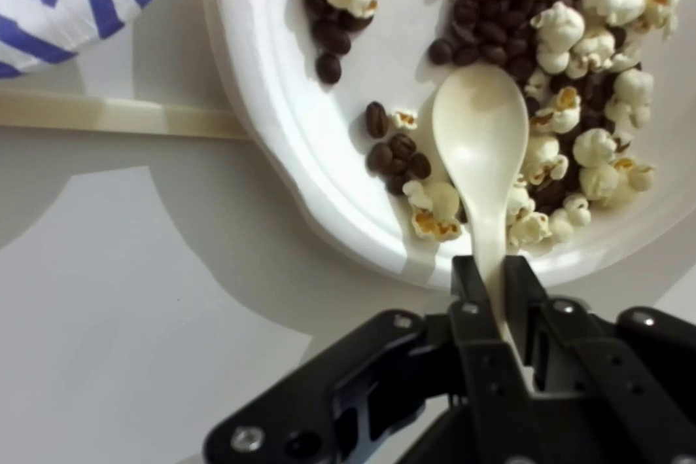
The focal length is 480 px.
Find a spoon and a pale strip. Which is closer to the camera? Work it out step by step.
Spoon: at (479, 118), depth ~ 17.7 cm
Pale strip: at (14, 109), depth ~ 14.1 cm
Compare the depths: 14.1 < 17.7
Answer: pale strip
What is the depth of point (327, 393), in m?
0.095
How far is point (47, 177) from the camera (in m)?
0.160
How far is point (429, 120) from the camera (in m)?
0.181
